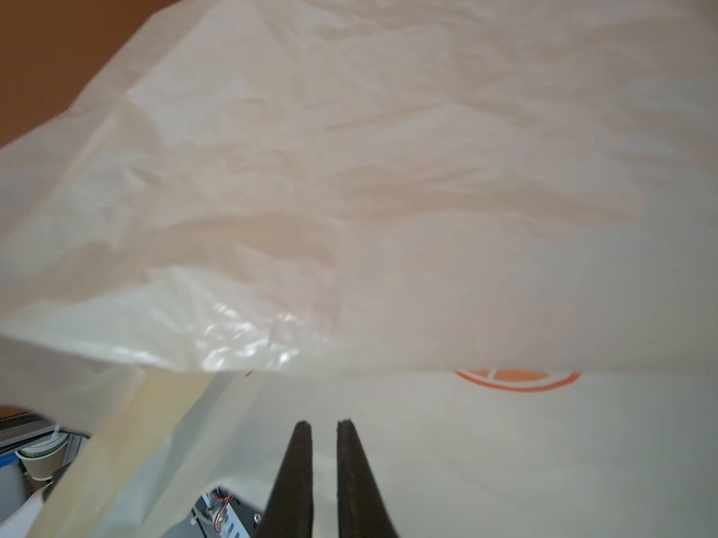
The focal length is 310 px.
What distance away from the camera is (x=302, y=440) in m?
0.079

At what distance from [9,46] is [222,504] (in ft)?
1.683

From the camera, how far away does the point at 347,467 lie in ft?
0.241

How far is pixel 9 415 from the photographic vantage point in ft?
1.473

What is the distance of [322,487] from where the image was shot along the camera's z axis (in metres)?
0.238

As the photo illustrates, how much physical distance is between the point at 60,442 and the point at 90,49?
1.993 feet

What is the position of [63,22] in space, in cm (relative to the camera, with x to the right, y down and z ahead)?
(-32.0, -25.0, 29.9)

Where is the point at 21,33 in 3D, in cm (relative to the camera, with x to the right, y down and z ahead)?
(-34.6, -22.8, 28.0)

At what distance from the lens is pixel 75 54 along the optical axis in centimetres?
31.7

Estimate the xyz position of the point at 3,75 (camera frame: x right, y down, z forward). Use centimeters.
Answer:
(-37.0, -19.0, 28.3)

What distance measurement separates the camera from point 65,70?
0.318 m

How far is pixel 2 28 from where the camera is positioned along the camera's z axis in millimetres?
268

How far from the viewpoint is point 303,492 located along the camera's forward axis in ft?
0.218

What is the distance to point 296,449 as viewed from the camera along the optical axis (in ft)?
0.250
